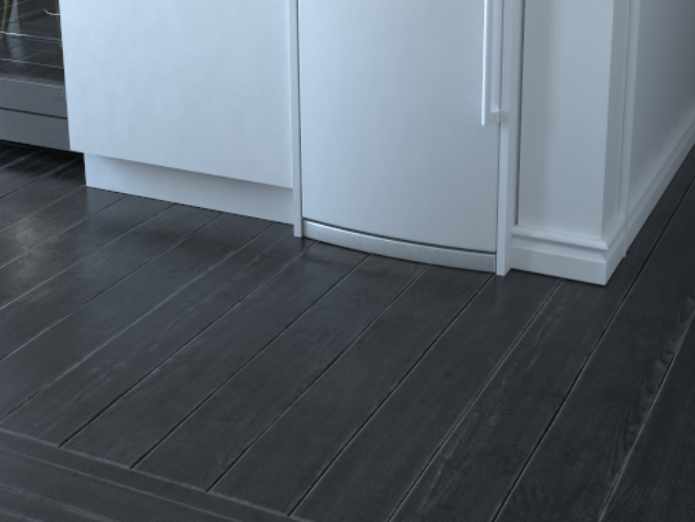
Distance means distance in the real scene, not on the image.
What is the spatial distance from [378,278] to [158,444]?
2.87 feet

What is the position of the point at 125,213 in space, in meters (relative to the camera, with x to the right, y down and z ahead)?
(-0.66, -0.14, 3.62)

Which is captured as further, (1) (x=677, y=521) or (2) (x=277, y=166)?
(2) (x=277, y=166)

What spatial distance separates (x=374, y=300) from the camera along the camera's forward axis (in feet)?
10.1

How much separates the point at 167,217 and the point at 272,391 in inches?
41.5

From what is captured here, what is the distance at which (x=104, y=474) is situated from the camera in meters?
2.41

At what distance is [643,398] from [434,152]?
0.85 m

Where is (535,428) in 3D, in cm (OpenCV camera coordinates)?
(39, 34, 255)

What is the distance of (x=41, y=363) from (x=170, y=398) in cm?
35

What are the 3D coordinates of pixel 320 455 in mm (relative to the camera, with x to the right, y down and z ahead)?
(-52, 378, 2467)

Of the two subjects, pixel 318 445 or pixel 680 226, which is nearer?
pixel 318 445

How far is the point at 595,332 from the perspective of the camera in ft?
9.57

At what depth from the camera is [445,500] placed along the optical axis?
2.33 meters

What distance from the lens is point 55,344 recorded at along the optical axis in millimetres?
2887

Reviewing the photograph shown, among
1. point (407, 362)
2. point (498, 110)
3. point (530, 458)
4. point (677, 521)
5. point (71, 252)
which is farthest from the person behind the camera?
point (71, 252)

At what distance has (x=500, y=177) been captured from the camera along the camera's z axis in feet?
10.1

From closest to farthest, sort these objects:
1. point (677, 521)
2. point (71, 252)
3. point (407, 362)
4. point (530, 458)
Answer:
point (677, 521), point (530, 458), point (407, 362), point (71, 252)

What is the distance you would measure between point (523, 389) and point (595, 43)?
87 centimetres

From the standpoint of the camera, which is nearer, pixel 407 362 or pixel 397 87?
pixel 407 362

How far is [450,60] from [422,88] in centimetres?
11

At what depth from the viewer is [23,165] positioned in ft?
13.1

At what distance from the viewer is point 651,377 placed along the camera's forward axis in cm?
272

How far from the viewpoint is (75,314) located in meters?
3.02
